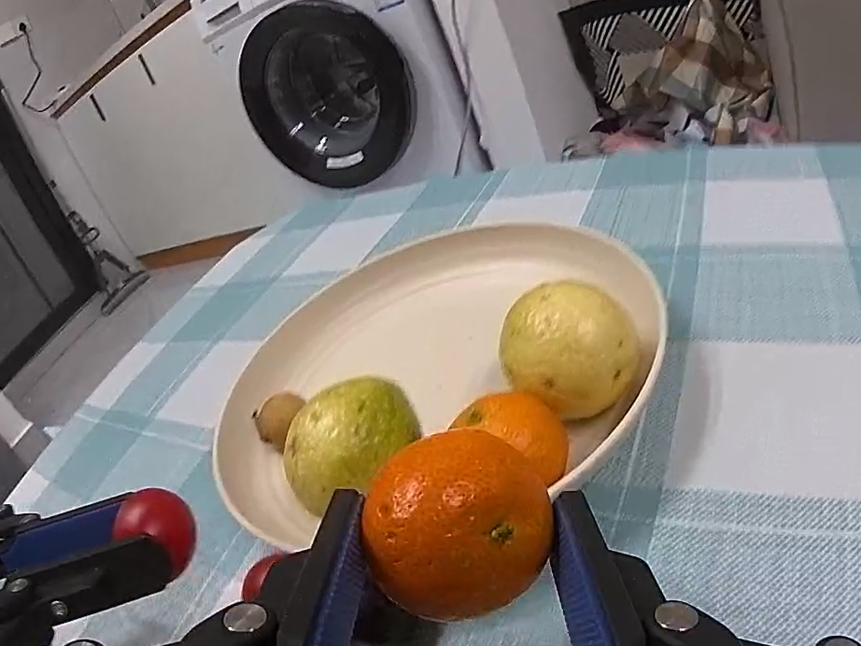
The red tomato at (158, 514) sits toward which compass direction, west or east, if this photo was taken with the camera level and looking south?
east

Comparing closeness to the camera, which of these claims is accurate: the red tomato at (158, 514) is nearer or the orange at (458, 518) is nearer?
the orange is nearer

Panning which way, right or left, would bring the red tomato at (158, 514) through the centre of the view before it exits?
left

